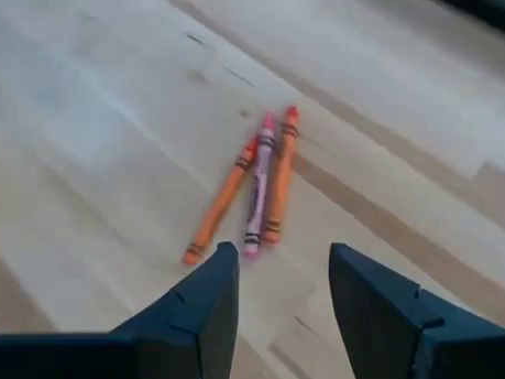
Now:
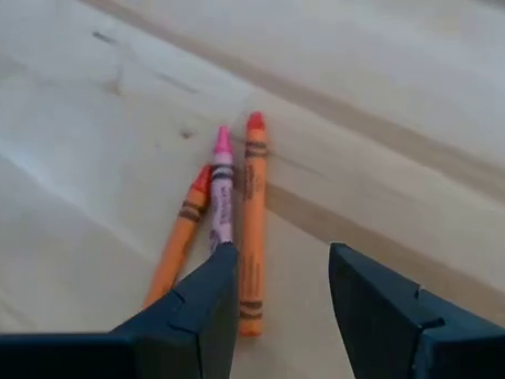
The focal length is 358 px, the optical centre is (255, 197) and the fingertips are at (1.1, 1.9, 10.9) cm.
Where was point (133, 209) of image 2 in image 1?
[204, 157]
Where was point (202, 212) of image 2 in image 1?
[250, 164]
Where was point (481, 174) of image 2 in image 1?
[428, 165]
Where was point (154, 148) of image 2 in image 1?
[222, 119]
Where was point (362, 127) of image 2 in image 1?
[359, 125]
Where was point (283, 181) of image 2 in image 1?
[304, 153]
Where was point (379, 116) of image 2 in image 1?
[371, 120]
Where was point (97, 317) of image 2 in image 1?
[164, 234]
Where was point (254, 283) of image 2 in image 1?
[276, 210]
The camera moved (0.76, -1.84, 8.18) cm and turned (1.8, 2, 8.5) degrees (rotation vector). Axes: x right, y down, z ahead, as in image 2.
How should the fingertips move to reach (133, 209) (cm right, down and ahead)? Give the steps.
Match in image 1: (204, 157)
Lens distortion: small
With the camera's turn undone = (204, 157) rotated by (-1.8, -2, -8.5) degrees = (187, 177)
Shift in x = 187 − 133 = 54 px
Pixels from centre = 187 − 255 = -68 px
Depth = (focal length × move right − pixels from centre × move ahead) / shift = (358 × 0.76 − (-68) × 8.18) / 54 = (272.08 − (-556.24)) / 54 = 828.32 / 54 = 15.3 cm
Right of the camera = (x − centre x) × depth / focal length = (133 − 255) × 15.3 / 358 = -5.2 cm
Down from the camera = (y − centre y) × depth / focal length = (209 − 197) × 15.3 / 358 = 0.5 cm
From the fingertips = (right, down, depth) − fingertips = (-5.2, 0.5, 15.3) − (1.1, 1.9, 10.9) = (-6.3, -1.4, 4.4) cm
Between the fingers? no
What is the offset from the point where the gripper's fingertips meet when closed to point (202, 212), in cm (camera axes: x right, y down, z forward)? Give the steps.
Match in image 1: (250, 164)
Lens distortion: small
With the camera's turn undone = (250, 164) rotated by (-1.8, -2, -8.5) degrees = (234, 177)
Shift in y = 177 − 212 = -35 px
Pixels from centre = 177 − 197 = -20 px
Depth = (focal length × move down − pixels from centre × move ahead) / shift = (358 × (-1.84) − (-20) × 8.18) / (-35) = (-658.72 − (-163.6)) / (-35) = -495.12 / (-35) = 14.1 cm
Right of the camera = (x − centre x) × depth / focal length = (202 − 255) × 14.1 / 358 = -2.1 cm
Down from the camera = (y − centre y) × depth / focal length = (212 − 197) × 14.1 / 358 = 0.6 cm
From the fingertips = (right, down, depth) − fingertips = (-2.1, 0.6, 14.1) − (1.1, 1.9, 10.9) = (-3.2, -1.3, 3.2) cm
Between the fingers? no
